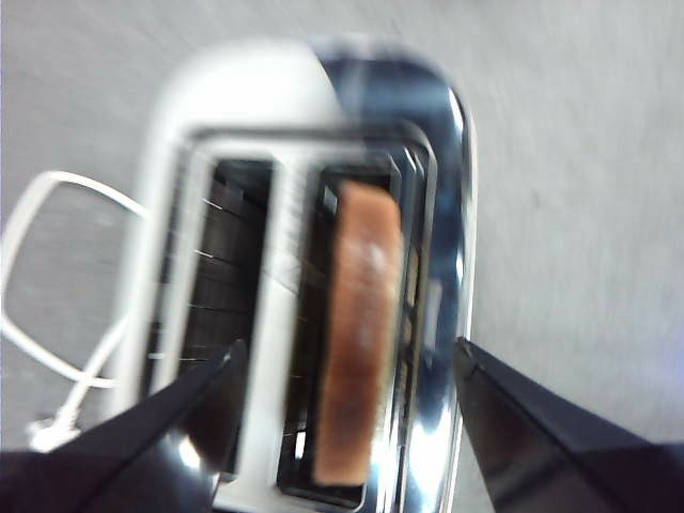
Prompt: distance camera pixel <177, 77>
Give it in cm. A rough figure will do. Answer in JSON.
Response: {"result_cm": 48}

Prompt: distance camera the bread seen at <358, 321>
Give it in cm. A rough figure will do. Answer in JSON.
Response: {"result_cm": 20}

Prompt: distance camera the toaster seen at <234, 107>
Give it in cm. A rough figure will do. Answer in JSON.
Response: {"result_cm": 24}

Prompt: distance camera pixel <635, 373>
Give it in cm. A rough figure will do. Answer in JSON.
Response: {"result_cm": 34}

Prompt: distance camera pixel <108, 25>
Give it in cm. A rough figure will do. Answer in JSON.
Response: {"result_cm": 51}

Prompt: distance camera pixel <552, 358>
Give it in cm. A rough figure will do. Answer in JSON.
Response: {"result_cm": 36}

